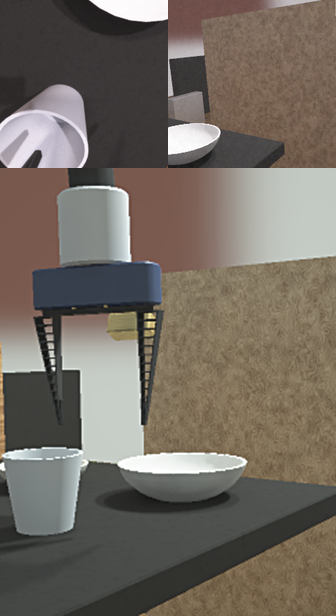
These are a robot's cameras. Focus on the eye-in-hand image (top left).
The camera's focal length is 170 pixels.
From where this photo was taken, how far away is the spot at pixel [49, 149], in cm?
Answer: 20.1cm
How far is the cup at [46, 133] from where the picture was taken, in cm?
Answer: 21.7cm
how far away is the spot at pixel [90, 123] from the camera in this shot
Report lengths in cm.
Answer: 23.7cm
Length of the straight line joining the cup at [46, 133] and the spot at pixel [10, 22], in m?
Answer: 0.131m
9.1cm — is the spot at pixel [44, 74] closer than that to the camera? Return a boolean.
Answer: false
